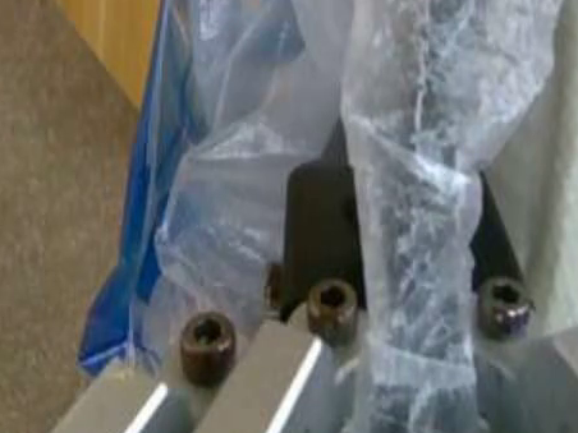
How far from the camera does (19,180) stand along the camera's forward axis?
46.6 cm

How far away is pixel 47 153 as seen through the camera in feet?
1.584

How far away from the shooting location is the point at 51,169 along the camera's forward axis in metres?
0.478

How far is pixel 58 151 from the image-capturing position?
48.7 centimetres

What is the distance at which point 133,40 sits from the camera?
48.3cm

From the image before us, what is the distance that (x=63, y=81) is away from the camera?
0.517 metres

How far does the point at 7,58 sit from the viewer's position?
51.3 cm

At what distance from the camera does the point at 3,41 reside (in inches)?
20.42

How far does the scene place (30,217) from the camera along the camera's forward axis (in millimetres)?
455
